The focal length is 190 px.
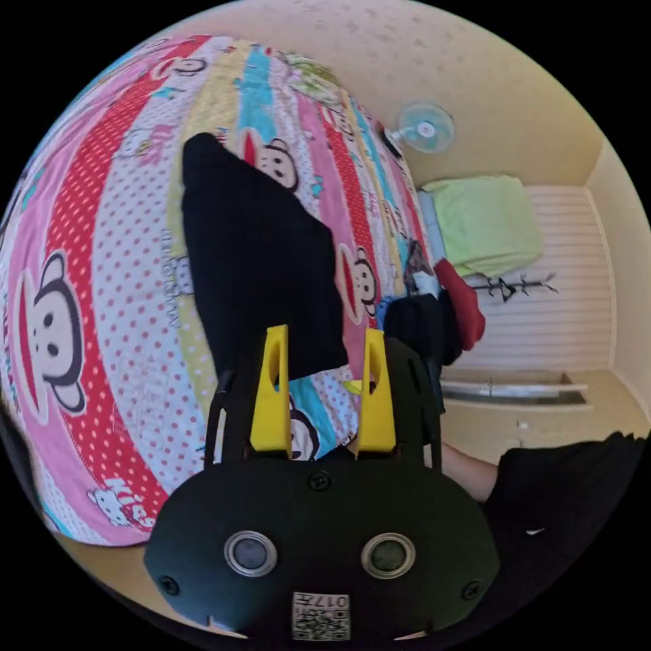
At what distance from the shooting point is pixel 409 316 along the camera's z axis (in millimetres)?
546

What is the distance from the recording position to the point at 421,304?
21.34 inches

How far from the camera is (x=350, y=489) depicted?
44 millimetres

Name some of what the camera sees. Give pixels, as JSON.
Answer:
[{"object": "black long sleeve shirt", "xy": [258, 264]}, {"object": "cartoon-print bedspread", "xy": [102, 270]}, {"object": "green cloth", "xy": [485, 224]}, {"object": "fan", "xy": [424, 129]}]

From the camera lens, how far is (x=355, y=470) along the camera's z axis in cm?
4.9

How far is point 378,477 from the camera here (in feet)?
0.155

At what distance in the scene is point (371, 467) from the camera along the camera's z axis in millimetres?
50
